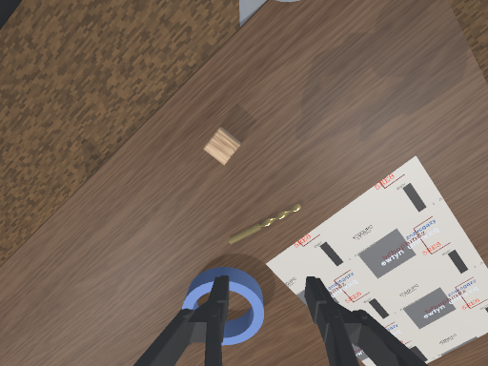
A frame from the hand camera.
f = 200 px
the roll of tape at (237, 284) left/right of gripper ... left
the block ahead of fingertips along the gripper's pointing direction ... 8 centimeters
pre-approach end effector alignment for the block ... left by 4 centimeters, up by 9 centimeters
